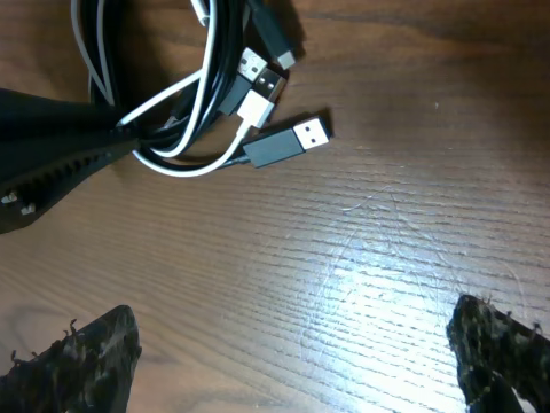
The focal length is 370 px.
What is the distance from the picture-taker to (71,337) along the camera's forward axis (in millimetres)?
74

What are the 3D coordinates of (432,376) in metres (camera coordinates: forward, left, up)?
(0.161, -0.069, -0.075)

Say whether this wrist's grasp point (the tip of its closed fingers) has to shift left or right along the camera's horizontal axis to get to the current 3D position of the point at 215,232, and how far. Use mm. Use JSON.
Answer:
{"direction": "left", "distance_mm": 35}

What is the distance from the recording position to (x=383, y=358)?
6.75 inches

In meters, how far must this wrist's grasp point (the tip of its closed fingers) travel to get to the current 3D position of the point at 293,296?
0.096

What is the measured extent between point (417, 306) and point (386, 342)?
0.024 meters

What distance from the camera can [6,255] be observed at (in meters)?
0.334

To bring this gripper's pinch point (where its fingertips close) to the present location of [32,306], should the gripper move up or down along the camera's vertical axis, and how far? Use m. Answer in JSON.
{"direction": "down", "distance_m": 0.053}

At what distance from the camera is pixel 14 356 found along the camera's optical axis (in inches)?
14.23

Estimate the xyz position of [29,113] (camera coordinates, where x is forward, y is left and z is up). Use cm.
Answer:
(16.0, 10.5, 4.0)

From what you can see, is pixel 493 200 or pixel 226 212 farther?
pixel 226 212

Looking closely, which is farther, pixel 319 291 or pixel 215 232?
pixel 215 232

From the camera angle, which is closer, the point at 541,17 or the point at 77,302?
the point at 541,17

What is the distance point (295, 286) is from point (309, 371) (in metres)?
0.046

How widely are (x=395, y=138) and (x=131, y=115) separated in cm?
12.9

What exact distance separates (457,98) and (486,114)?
0.039 feet

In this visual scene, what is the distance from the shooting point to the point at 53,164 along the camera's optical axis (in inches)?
6.48

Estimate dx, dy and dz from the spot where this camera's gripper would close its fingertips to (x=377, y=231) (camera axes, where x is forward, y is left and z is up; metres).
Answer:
(0.067, -0.043, 0.024)

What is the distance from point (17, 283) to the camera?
1.093 feet

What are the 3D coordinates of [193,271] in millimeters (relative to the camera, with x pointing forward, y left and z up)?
(222, 48, -38)

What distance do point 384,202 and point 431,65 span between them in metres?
0.057

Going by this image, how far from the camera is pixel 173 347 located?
0.244 metres

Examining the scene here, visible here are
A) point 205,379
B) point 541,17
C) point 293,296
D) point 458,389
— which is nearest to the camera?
point 541,17

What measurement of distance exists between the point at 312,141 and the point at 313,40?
4.4 centimetres

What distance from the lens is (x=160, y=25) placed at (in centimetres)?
20.2

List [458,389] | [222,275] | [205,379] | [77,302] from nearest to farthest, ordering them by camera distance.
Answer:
[458,389] → [222,275] → [205,379] → [77,302]

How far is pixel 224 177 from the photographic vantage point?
0.198m
